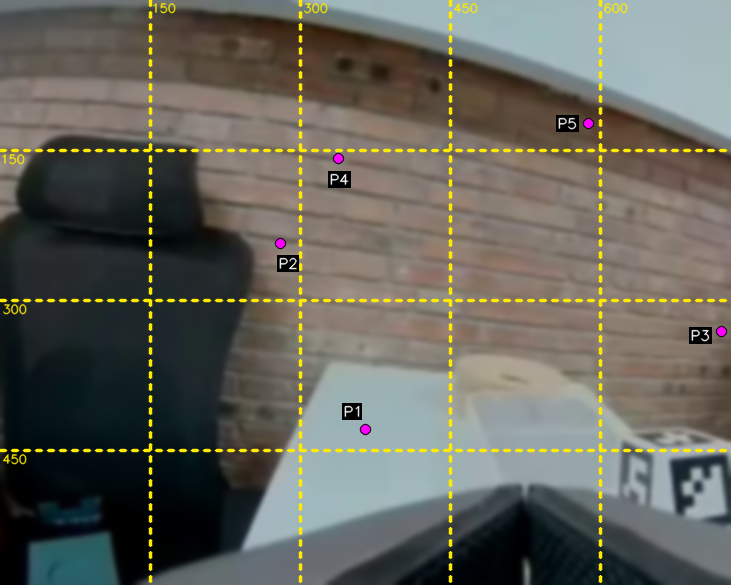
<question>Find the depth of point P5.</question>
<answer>roughly 78.3cm</answer>
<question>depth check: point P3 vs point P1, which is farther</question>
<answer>point P3</answer>
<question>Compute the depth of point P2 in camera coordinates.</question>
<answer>roughly 87.4cm</answer>
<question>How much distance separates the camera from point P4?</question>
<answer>roughly 83.5cm</answer>
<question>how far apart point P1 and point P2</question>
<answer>roughly 42.6cm</answer>
